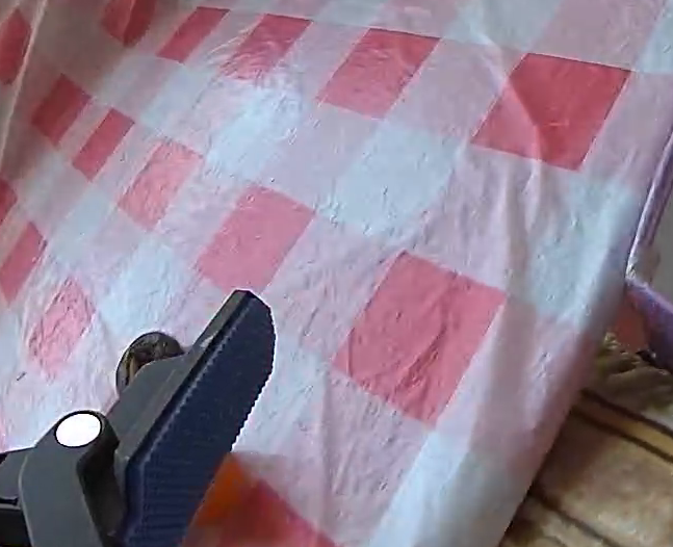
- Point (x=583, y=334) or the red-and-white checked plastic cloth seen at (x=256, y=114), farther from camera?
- The red-and-white checked plastic cloth seen at (x=256, y=114), it's more distant.
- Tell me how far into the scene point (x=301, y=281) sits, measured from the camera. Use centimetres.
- It's 29.1 centimetres away.
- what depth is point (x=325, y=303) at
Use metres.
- Point (x=325, y=303) sits about 0.277 metres away.
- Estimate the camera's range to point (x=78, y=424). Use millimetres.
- 85 millimetres from the camera.
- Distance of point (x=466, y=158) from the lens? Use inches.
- It's roughly 10.7 inches from the lens.
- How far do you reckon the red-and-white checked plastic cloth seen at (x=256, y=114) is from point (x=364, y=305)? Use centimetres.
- Somewhere around 16.3 centimetres.
